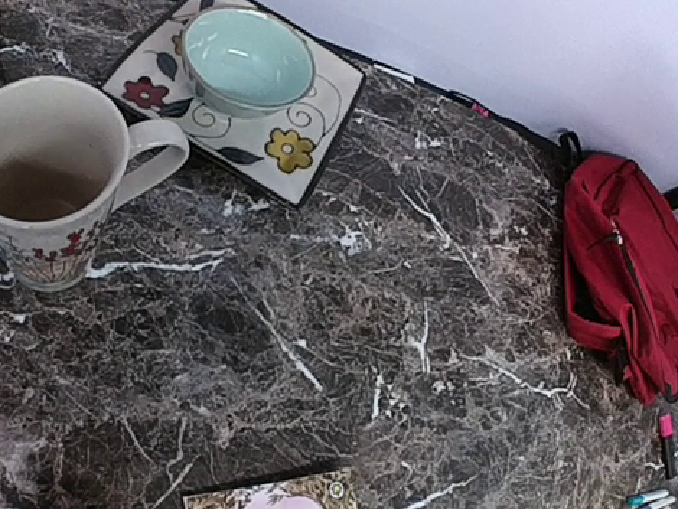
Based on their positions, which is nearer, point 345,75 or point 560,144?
point 345,75

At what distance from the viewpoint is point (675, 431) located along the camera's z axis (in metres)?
0.66

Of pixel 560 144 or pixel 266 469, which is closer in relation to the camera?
pixel 266 469

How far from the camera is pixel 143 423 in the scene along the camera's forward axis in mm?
314

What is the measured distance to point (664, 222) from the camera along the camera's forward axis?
743mm

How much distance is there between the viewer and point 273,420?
0.36 m

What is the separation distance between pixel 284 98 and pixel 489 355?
32.4 cm

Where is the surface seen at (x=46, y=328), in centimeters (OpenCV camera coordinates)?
(-20.5, 4.9, 30.4)

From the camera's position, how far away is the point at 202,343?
357 millimetres

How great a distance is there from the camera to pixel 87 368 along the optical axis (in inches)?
12.16

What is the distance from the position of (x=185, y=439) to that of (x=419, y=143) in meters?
0.40

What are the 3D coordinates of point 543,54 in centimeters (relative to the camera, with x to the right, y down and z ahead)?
(26.9, -26.7, 58.1)

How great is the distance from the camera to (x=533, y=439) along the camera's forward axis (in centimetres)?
48.6

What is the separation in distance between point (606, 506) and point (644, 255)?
374 mm

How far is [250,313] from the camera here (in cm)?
38.5

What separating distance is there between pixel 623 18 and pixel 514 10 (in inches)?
5.89

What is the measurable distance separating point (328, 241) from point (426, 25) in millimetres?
309

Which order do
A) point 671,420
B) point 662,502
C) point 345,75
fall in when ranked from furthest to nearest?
1. point 671,420
2. point 662,502
3. point 345,75

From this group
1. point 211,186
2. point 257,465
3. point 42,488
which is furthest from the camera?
point 211,186

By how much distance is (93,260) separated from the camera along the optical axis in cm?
33.7

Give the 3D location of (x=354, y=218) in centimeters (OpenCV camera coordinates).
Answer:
(1.4, -3.4, 46.9)

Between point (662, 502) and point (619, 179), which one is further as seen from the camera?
point (619, 179)

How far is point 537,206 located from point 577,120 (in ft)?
0.64
